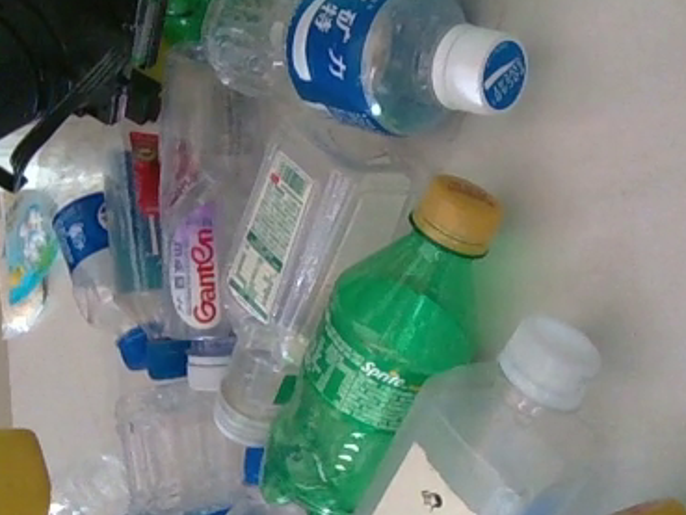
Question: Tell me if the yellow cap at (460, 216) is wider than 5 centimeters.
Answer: no

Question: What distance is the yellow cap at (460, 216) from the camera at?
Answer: roughly 25.9 centimeters

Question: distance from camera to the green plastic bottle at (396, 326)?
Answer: roughly 26.6 centimeters

